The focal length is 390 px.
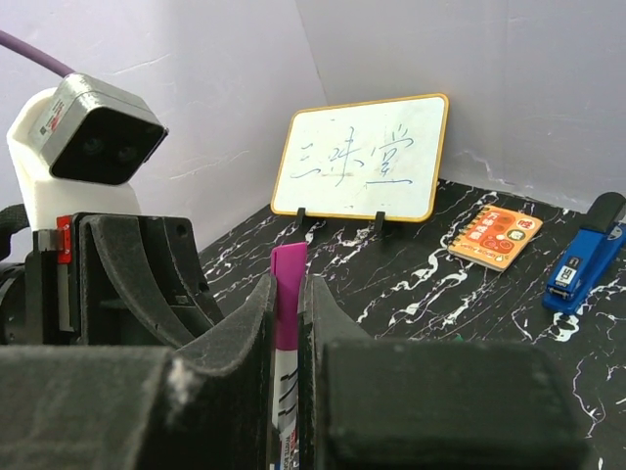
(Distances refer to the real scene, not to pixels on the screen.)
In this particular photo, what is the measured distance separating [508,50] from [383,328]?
15.23 inches

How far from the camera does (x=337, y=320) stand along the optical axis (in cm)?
9.5

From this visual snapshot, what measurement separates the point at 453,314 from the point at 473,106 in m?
0.32

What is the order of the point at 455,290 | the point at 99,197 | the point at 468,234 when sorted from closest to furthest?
1. the point at 99,197
2. the point at 455,290
3. the point at 468,234

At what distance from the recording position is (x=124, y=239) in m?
0.16

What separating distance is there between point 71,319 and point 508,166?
1.953 ft

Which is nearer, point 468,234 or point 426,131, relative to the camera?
point 468,234

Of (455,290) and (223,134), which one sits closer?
(455,290)

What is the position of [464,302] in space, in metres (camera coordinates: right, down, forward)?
(0.177, 0.075, 0.452)

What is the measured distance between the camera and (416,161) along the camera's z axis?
0.59 meters

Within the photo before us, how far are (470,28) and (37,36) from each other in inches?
23.44

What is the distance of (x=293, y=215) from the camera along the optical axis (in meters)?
0.72

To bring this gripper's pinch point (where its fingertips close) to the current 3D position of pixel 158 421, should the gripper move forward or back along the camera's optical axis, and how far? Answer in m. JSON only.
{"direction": "back", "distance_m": 0.115}

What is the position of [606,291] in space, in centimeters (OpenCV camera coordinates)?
(31.1, 5.6, 40.3)

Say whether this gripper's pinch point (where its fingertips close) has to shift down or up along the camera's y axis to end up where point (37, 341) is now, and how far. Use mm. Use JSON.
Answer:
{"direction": "down", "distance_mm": 26}

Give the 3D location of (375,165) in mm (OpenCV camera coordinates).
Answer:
(99, -117, 621)

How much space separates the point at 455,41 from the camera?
1.761ft

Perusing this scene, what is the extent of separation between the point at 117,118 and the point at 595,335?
17.34 inches

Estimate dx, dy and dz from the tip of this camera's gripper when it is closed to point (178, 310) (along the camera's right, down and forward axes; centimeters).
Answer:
(-5.5, 1.7, 2.9)

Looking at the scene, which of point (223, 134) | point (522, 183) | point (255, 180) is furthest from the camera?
point (255, 180)

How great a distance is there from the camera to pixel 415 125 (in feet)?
1.98

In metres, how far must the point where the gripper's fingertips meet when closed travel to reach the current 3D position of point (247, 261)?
0.52

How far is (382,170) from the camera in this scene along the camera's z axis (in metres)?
0.61

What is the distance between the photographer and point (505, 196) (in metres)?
0.58

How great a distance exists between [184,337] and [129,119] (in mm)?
97

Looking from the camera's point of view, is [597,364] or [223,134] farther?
[223,134]

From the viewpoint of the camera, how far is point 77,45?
1.832ft
